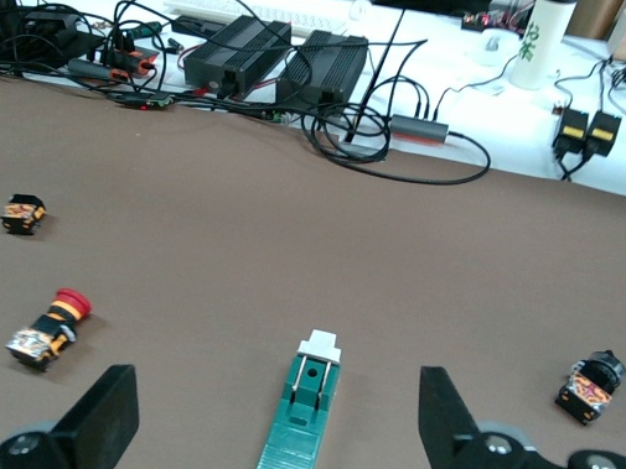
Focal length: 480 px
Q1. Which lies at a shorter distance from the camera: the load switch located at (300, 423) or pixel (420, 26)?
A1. The load switch located at (300, 423).

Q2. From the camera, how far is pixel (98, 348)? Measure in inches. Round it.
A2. 19 inches.

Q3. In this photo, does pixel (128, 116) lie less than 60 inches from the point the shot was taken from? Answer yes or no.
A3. Yes.

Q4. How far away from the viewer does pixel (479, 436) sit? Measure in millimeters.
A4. 113 millimeters.

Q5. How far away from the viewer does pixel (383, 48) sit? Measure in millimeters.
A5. 1069 millimeters.

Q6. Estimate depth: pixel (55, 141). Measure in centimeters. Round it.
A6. 73 centimeters.

